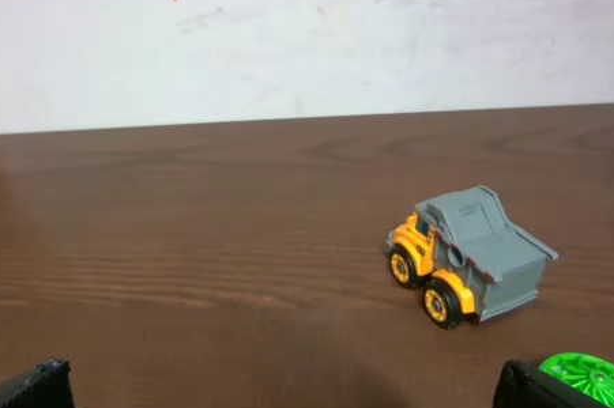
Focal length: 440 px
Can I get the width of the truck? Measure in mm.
approx. 89 mm
